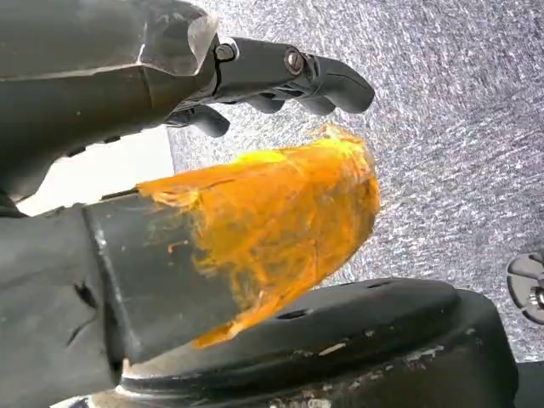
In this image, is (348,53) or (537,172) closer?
(537,172)

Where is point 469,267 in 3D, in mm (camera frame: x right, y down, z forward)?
(282, 91, 530)

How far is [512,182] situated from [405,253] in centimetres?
19.2

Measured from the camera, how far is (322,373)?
61 mm

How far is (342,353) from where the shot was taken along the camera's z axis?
0.063 meters

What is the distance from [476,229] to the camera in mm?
519

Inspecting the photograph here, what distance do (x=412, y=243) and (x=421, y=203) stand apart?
66 millimetres

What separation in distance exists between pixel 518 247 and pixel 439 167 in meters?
0.151

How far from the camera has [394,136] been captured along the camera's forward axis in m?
0.608

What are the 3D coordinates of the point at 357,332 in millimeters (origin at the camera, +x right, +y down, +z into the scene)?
(15, 23, 67)

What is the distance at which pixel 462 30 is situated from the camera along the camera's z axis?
1.672 ft

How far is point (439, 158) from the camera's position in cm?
55.5

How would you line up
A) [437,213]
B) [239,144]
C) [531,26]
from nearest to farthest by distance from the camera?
[531,26] < [437,213] < [239,144]

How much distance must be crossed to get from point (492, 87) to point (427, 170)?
0.141 m

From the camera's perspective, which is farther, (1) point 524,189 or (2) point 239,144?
(2) point 239,144

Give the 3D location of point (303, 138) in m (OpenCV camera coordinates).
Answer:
(0.065, -0.138, 0.779)

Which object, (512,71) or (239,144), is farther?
(239,144)

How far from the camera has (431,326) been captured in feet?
0.228

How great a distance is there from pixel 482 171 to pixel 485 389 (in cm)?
51.5

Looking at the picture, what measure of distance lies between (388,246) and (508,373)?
58.1 cm

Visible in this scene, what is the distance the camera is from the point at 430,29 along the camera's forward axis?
545 mm

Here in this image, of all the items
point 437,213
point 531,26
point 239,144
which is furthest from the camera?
point 239,144

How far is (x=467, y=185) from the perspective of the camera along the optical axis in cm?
52.5
